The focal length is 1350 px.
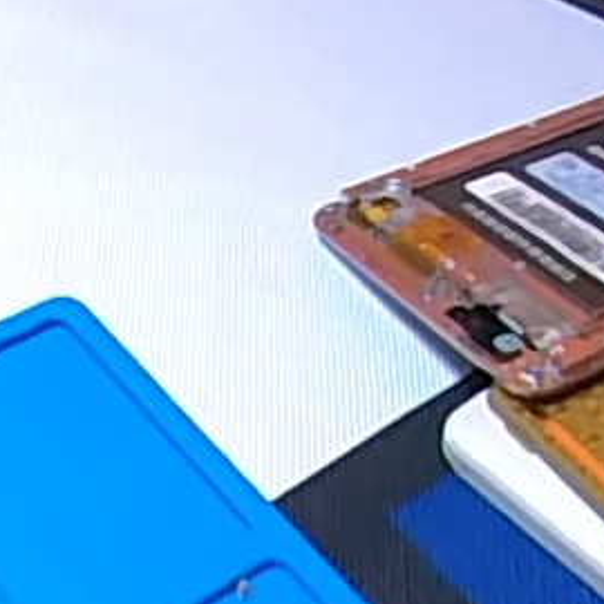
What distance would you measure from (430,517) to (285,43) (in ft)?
0.552

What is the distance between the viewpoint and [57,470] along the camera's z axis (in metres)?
0.225

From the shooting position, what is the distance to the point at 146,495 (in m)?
0.221

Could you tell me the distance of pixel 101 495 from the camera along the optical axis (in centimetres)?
22.3

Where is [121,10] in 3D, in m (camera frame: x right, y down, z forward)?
(-0.046, -0.074, 0.342)

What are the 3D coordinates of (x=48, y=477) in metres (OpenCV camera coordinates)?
(-0.042, 0.029, 0.225)

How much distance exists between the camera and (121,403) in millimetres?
231

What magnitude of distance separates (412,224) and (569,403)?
0.175 feet

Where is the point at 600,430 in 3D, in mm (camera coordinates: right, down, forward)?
(49, 21, 222)

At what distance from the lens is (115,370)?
0.236 meters

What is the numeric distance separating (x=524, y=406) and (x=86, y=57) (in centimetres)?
17.2

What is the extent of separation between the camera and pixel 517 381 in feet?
0.742

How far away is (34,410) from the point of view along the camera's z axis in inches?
9.15

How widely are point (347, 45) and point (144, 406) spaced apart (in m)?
0.156

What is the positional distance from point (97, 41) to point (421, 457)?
0.163 metres

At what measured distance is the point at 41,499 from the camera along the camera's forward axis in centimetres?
22.2

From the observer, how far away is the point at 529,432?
224 millimetres

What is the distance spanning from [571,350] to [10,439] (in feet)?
0.312
